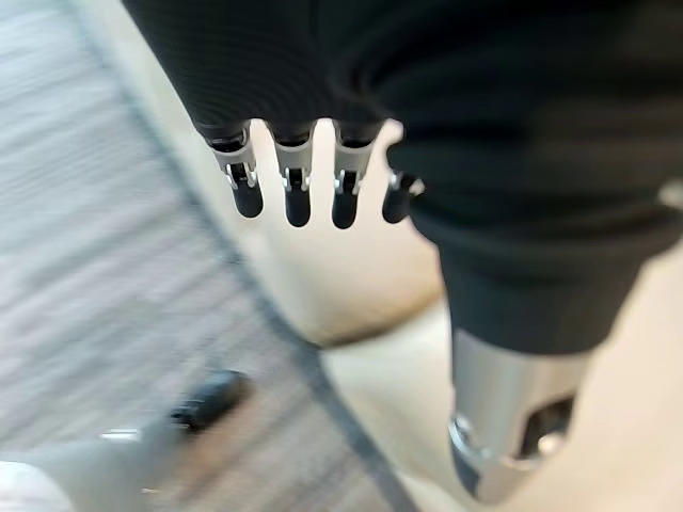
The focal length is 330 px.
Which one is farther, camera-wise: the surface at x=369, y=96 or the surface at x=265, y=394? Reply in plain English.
Given the surface at x=369, y=96 and the surface at x=265, y=394, the farther one from the lens is the surface at x=265, y=394.

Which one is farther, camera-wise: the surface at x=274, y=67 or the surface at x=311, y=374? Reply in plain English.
Given the surface at x=274, y=67 and the surface at x=311, y=374, the farther one from the lens is the surface at x=311, y=374.

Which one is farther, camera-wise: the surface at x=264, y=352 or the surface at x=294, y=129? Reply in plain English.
Given the surface at x=264, y=352 and the surface at x=294, y=129, the farther one from the lens is the surface at x=264, y=352.

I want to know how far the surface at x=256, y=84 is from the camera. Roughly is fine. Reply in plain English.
The surface at x=256, y=84 lies at roughly 8 centimetres from the camera.

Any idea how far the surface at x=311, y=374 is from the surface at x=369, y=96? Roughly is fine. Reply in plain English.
Measured in 3D, the distance from the surface at x=311, y=374 to the surface at x=369, y=96 is 61 centimetres.

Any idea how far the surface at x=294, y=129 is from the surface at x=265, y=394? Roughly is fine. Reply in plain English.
In the real scene, the surface at x=294, y=129 and the surface at x=265, y=394 are separated by 58 centimetres, point to point.

